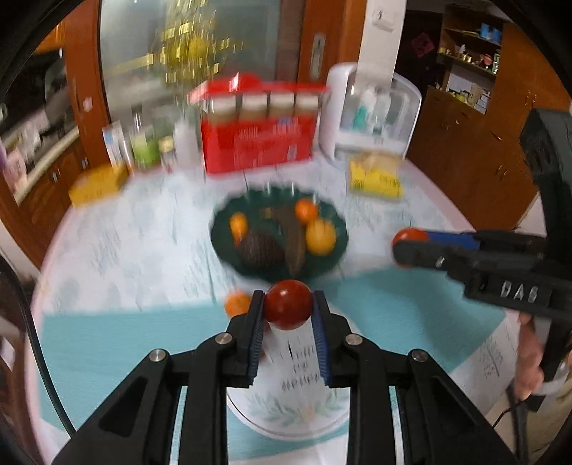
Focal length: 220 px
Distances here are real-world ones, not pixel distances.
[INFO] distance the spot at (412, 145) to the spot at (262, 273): 230.8 cm
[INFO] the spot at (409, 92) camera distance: 43.0 cm
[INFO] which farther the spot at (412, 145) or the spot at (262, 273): The spot at (412, 145)
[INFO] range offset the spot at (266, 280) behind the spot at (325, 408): 10.7 cm
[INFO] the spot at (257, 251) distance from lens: 30.6 cm
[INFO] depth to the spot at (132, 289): 29.6 cm
